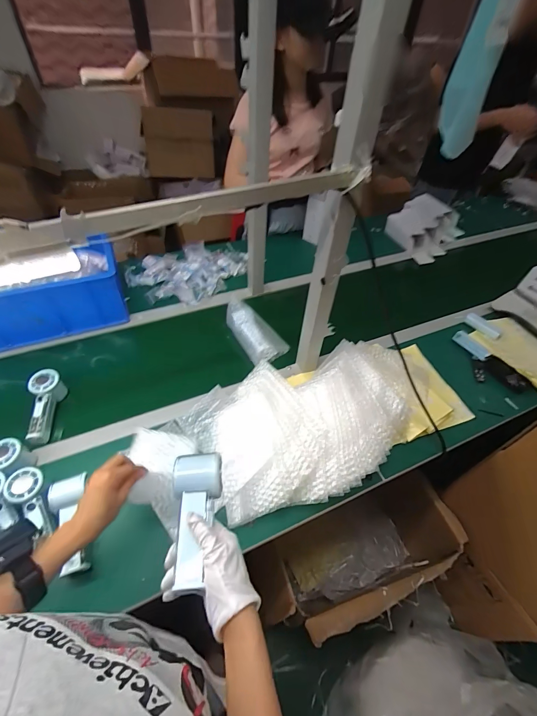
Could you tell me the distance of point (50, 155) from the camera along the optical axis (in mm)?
2123

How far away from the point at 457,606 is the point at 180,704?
1.18 metres

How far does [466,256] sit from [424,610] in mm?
1353

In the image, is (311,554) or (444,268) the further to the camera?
(444,268)

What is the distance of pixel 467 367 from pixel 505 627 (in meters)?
0.70

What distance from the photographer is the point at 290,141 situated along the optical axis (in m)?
1.04

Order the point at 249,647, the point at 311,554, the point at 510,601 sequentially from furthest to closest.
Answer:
the point at 311,554, the point at 510,601, the point at 249,647

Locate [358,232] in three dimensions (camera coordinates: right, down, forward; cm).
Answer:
(37.6, -52.1, 133.0)

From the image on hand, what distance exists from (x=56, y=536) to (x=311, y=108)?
4.152 feet

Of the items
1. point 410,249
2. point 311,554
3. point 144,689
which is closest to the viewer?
point 144,689

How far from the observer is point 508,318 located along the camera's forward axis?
3.171 ft

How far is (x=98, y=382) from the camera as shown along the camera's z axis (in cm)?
79.7

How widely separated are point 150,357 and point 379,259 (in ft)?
2.87

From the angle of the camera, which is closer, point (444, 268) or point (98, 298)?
point (98, 298)

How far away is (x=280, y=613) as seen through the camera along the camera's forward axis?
75.4 centimetres

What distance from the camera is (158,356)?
2.808 feet

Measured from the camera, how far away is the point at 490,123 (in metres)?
1.29

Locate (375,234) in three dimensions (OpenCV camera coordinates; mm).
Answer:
(437, -507, 1313)

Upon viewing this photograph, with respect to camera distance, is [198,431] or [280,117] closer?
[198,431]

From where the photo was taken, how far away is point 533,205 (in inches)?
57.61

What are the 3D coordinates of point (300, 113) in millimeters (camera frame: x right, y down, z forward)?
(102, -779, 1022)

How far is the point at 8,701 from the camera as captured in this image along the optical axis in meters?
0.18

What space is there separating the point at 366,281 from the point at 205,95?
169.1cm
